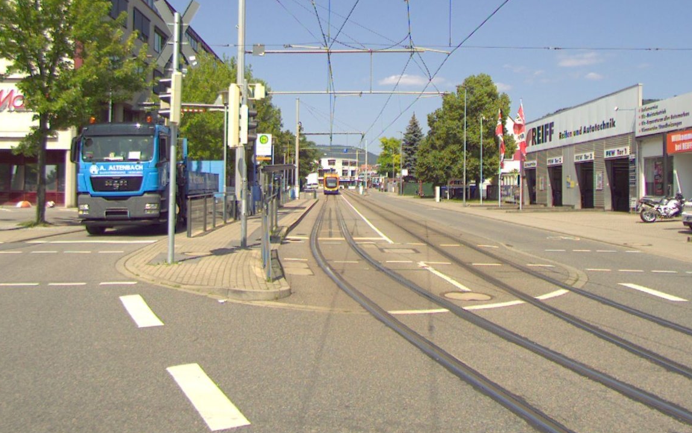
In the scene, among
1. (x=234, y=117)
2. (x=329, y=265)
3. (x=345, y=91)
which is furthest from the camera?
(x=345, y=91)

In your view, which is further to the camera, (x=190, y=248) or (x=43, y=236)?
(x=43, y=236)

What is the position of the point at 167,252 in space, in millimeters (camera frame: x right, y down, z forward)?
(-3177, 611, 10471)

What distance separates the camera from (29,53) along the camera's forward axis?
1808 centimetres

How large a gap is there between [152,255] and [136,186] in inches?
218

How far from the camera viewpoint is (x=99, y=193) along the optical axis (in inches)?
620

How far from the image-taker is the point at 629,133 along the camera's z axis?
33.0 meters

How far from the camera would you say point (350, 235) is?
55.4 feet

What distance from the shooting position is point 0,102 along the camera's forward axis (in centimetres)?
3487

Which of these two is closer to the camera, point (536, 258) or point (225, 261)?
point (225, 261)

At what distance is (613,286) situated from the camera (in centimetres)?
936

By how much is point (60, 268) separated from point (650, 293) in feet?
29.1

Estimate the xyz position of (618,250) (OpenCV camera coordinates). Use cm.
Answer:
(665, 77, 1506)

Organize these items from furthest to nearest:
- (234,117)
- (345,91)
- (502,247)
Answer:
(345,91)
(502,247)
(234,117)

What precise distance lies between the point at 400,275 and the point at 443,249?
424cm

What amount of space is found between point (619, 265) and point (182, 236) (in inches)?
374

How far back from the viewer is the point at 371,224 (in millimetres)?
21126

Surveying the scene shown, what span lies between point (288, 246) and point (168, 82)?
487 centimetres

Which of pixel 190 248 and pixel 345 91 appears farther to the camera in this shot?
pixel 345 91

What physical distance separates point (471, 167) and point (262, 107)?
2093cm

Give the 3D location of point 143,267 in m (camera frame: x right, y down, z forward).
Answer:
(-3.26, 0.78, 9.47)

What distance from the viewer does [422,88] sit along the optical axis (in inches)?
897

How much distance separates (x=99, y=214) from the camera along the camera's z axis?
16.0m
